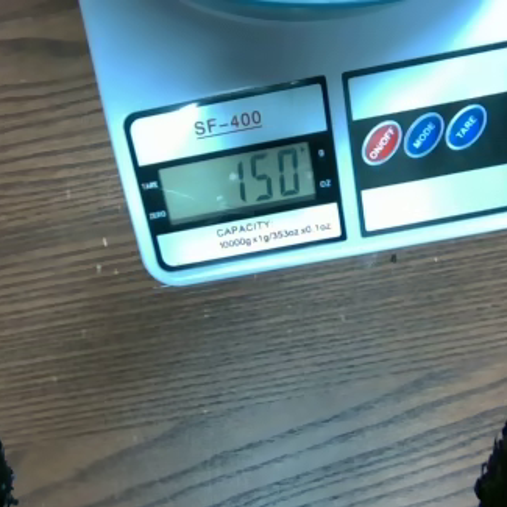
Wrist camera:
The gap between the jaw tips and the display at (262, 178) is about 4.2 inches.
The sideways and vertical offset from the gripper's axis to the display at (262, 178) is 0.1 inches right and 1.1 inches up.
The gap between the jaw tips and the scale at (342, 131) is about 4.6 inches.
